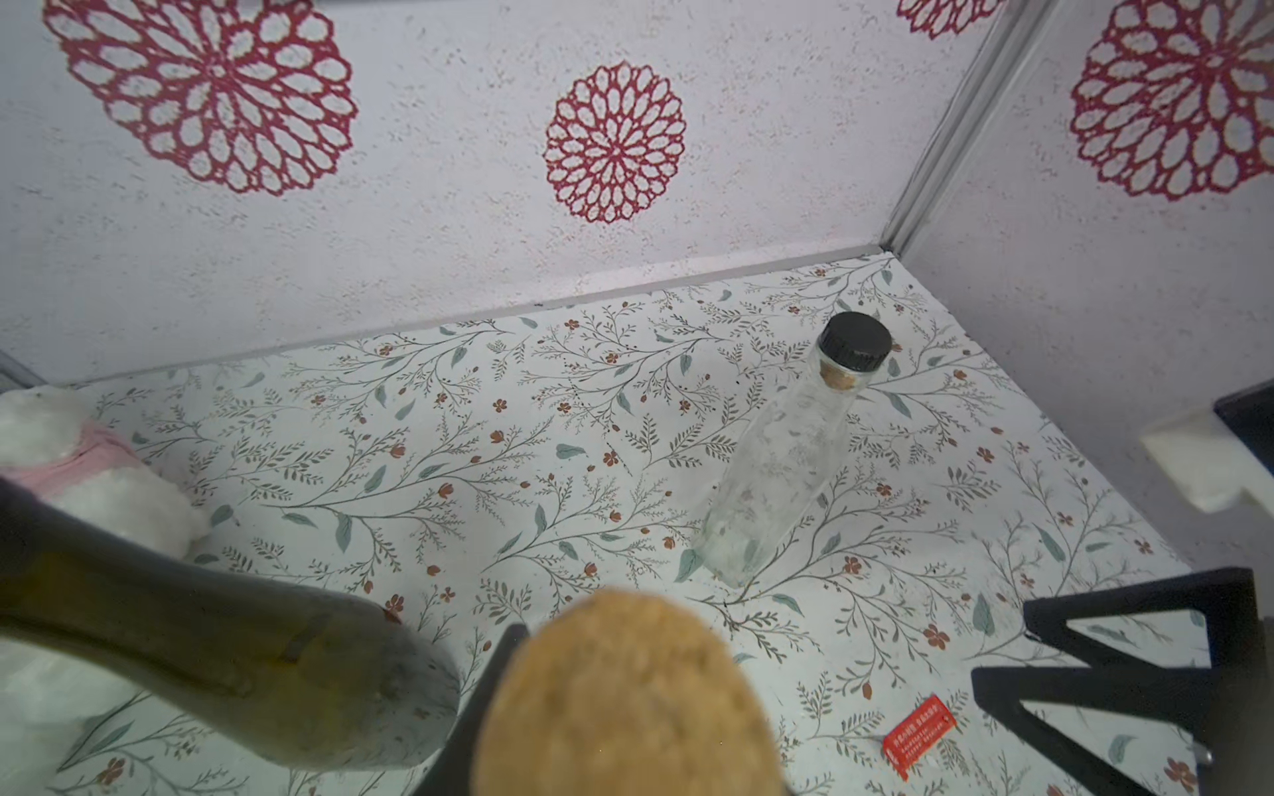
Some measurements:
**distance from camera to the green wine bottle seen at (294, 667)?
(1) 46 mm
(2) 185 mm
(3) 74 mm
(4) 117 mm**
2

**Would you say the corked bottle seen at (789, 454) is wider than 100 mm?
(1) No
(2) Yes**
1

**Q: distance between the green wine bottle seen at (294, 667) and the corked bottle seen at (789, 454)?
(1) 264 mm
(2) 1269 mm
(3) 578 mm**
1

